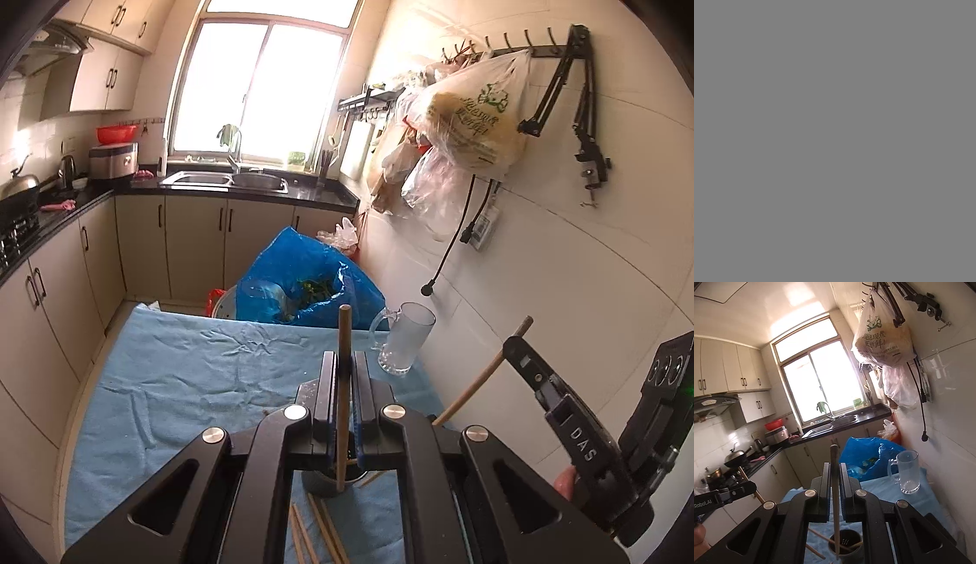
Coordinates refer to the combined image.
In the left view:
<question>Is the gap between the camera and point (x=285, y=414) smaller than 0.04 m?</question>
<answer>No.</answer>
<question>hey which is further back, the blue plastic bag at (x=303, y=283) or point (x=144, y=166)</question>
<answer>Point (x=144, y=166).</answer>
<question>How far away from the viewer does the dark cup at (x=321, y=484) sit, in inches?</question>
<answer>Approximately 10.9 in.</answer>
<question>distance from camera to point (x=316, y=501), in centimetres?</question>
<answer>That's 30.0 cm.</answer>
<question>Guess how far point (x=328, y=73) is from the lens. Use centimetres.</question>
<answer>Roughly 144.9 cm.</answer>
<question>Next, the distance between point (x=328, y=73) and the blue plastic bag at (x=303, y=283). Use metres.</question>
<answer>Straight line: 1.632 m.</answer>
